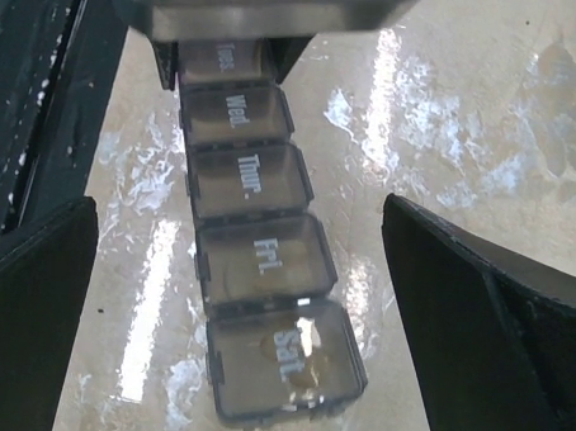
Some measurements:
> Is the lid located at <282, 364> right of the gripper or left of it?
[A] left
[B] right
B
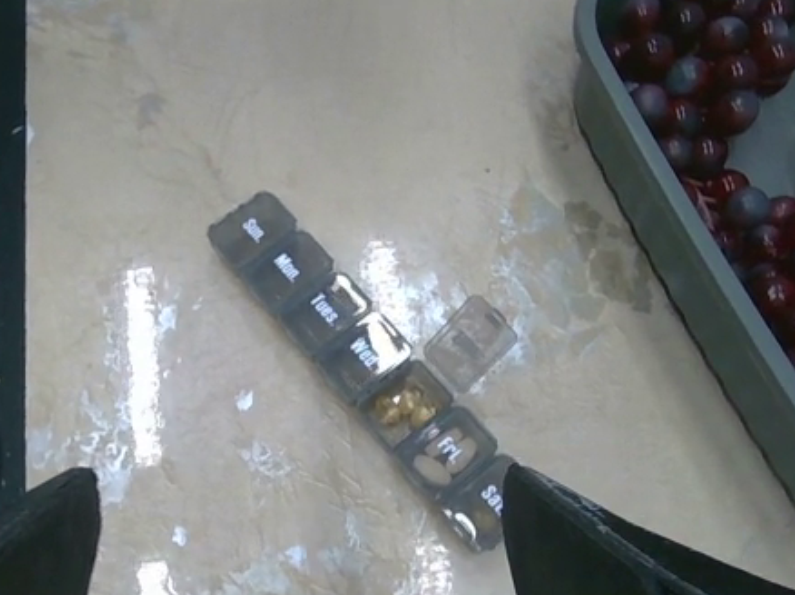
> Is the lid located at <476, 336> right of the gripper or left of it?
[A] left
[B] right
B
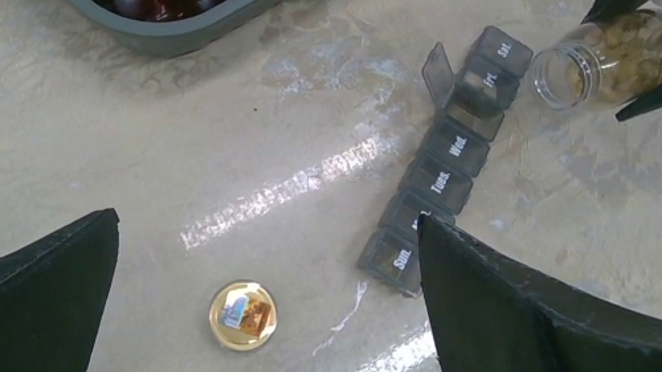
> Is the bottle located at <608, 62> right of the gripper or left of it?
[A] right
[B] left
A
